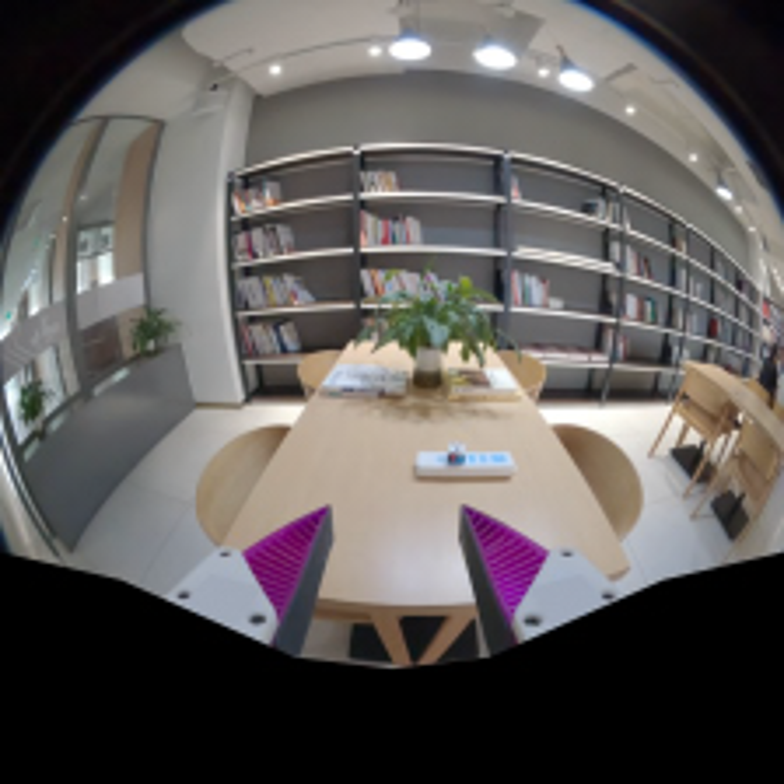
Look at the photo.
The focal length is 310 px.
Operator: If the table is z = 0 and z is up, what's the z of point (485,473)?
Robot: 1.8 cm
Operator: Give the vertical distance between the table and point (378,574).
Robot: 0.0 cm
